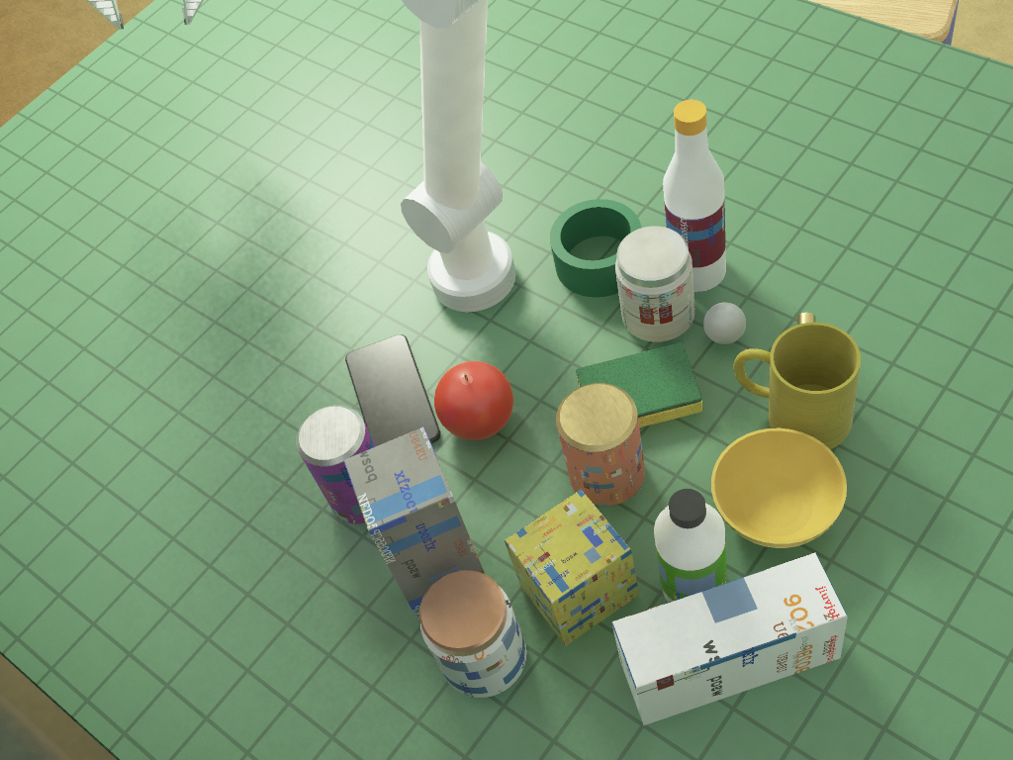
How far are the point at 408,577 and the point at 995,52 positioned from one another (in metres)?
2.168

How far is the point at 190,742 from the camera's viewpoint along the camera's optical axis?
3.552 feet

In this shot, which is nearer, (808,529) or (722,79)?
(808,529)

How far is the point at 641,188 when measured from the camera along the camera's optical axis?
1376 millimetres

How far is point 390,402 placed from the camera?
1.252m

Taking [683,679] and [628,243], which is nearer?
[683,679]

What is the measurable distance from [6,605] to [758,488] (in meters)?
0.752

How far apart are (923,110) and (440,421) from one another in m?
0.673

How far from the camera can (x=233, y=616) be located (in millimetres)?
1148

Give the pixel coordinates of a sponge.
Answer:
(651,382)

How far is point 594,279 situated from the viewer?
4.171ft

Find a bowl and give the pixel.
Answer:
(779, 487)

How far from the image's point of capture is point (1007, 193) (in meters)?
1.285

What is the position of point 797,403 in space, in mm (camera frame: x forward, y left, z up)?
(1085, -264, -21)

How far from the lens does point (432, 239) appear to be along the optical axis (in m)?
1.235

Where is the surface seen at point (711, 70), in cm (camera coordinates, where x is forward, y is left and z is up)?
(146.7, -25.2, 37.9)

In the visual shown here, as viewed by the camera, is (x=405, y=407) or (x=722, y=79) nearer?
(x=405, y=407)

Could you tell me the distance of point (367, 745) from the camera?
1.054 m

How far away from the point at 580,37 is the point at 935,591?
0.846 meters
